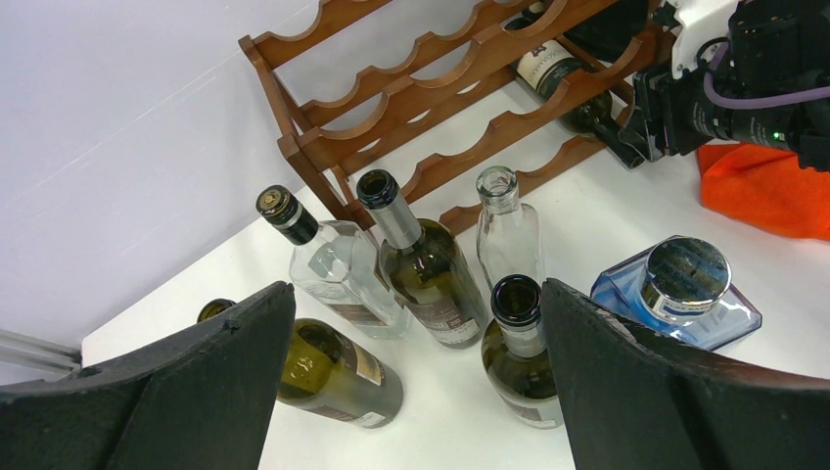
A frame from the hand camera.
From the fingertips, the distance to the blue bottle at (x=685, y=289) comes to 5 inches.
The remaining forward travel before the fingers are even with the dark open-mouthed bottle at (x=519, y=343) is 1 inch.
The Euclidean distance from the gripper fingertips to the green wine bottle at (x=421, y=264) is 8 inches.
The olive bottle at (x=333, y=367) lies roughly 9 inches from the fingertips.
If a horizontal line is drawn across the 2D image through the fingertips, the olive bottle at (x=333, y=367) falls below it.
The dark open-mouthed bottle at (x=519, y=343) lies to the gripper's right.
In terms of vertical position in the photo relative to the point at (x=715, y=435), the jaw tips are further up.
